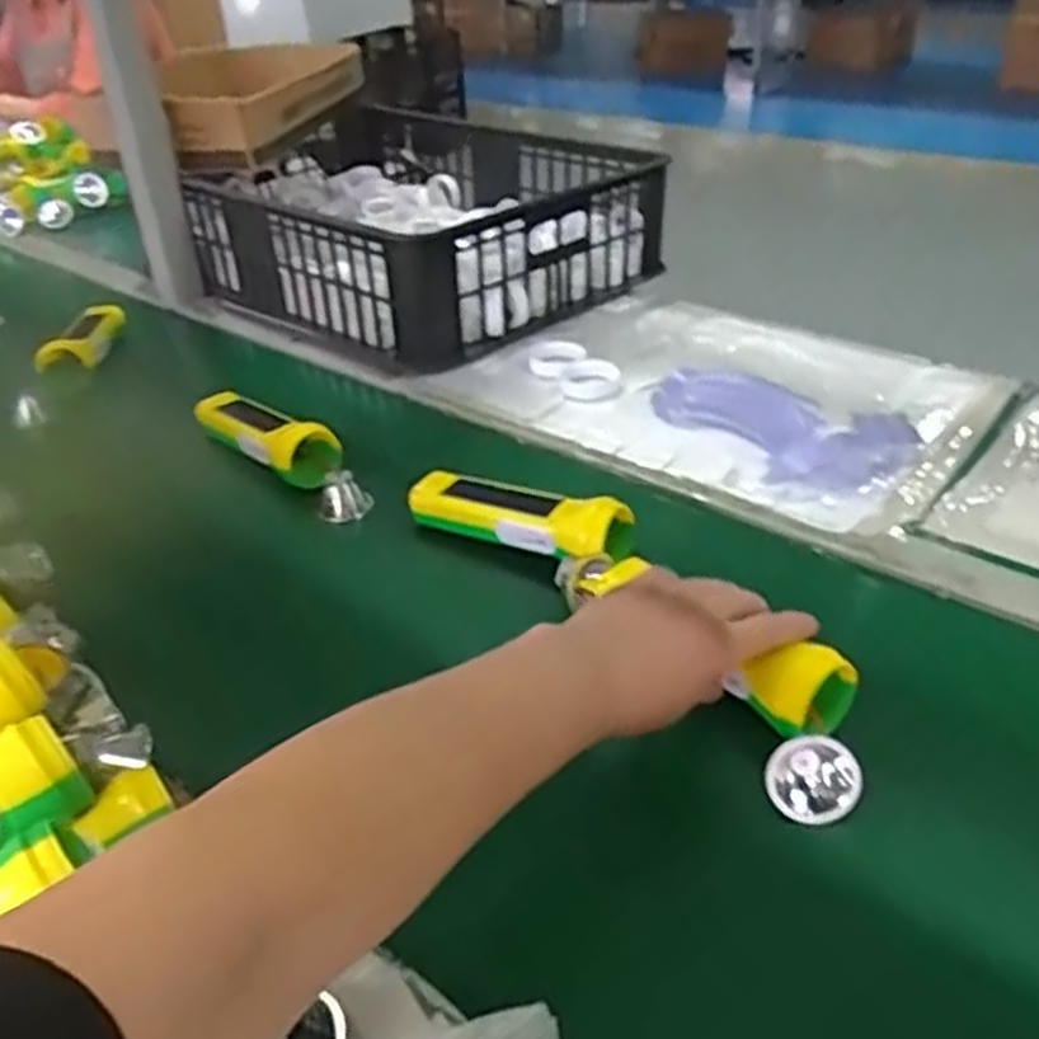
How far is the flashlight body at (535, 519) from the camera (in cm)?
66.6
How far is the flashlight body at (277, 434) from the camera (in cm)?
78.5
